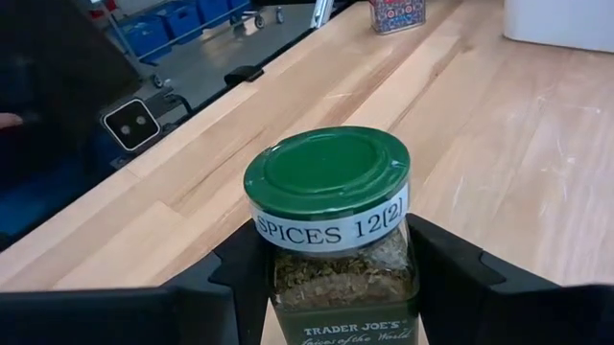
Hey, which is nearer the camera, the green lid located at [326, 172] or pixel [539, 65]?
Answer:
The green lid located at [326, 172]
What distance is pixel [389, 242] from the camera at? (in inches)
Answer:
Approximately 3.2 in
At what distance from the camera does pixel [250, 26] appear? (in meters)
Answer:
Approximately 3.582 m
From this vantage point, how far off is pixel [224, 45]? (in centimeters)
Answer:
Approximately 339.8 cm
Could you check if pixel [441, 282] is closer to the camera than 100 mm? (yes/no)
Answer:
Yes
